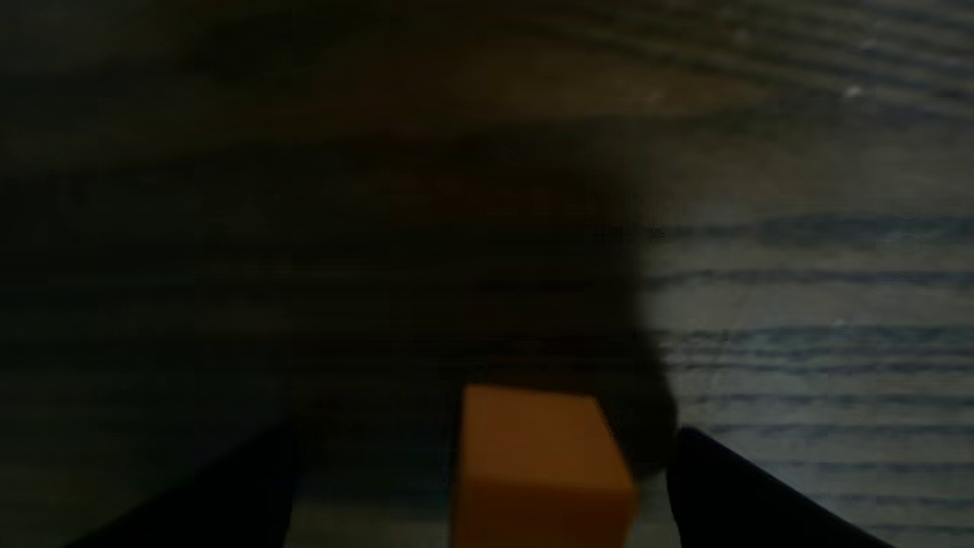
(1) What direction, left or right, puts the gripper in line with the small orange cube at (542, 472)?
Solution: right
